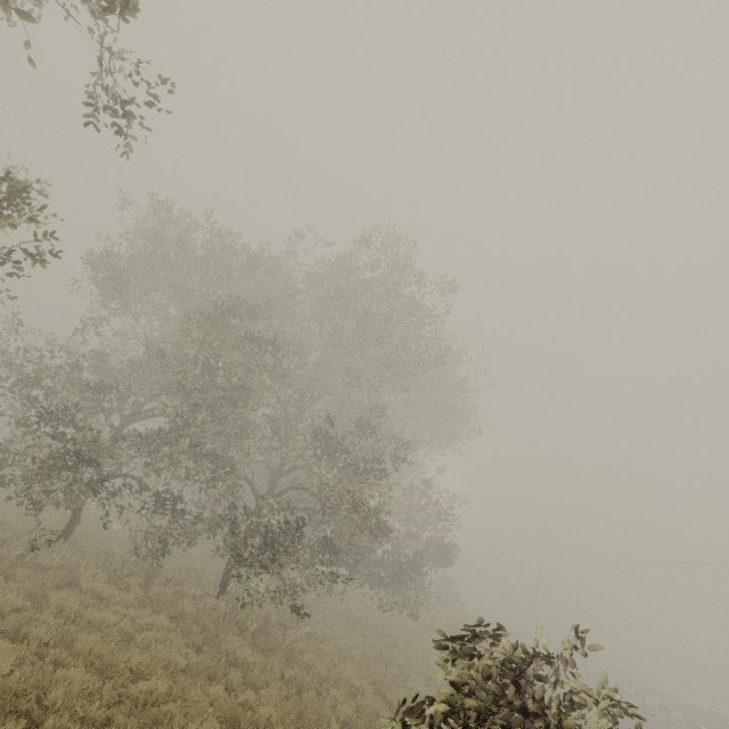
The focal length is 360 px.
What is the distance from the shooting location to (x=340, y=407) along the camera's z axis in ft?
64.2

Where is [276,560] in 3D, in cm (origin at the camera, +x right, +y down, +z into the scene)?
(-272, 606, 1124)

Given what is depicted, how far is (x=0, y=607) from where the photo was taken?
7777 millimetres

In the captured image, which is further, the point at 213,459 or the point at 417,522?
the point at 417,522

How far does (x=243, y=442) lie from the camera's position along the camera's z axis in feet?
45.4

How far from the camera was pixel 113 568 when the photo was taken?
13.1 meters

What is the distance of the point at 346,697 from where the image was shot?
31.8ft

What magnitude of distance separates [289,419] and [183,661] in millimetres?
10076

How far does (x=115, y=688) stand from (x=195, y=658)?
7.93 ft

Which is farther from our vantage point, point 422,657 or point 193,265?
point 422,657

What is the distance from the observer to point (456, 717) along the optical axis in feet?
17.0

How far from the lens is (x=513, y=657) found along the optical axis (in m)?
4.79

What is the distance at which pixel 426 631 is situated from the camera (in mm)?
23188

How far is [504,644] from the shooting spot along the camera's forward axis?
4.86m

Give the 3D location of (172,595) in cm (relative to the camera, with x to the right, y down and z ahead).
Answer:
(-615, 739, 1168)

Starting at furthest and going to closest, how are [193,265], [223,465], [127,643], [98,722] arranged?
[193,265]
[223,465]
[127,643]
[98,722]

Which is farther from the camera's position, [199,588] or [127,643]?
[199,588]

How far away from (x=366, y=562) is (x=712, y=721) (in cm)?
2377

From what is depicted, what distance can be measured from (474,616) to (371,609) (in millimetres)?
10743

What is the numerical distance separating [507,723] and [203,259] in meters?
16.6

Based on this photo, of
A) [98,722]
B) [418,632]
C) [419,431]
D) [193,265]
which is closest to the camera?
[98,722]

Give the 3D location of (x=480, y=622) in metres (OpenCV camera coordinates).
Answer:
(1.58, 3.52, 4.97)
